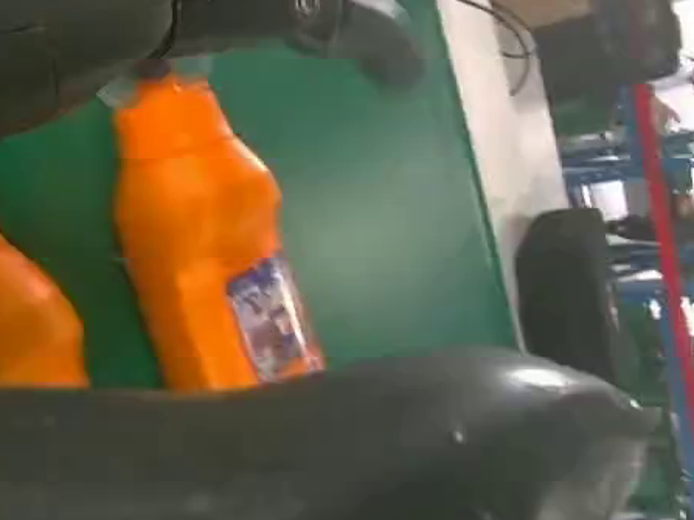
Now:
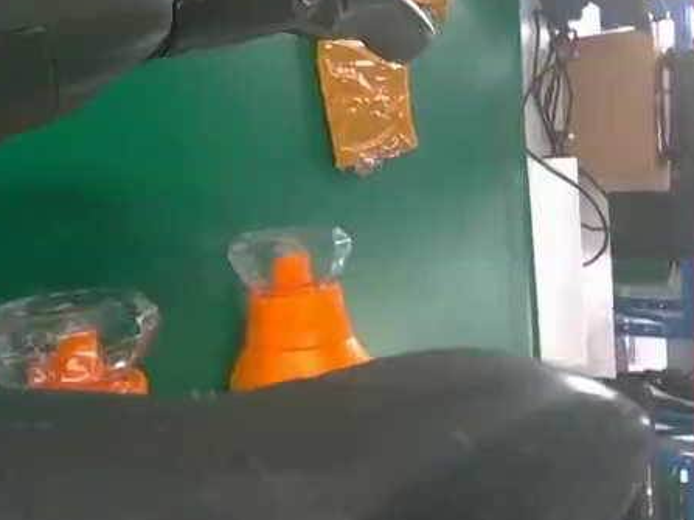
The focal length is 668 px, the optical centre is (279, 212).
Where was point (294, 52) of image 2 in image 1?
out of view
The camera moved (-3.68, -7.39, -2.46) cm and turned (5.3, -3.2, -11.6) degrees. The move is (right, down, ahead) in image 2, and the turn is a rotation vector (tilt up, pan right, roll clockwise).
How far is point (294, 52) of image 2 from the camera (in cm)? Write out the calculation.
In image 1: out of view, so can't triangulate
Depth ≈ 41.1 cm
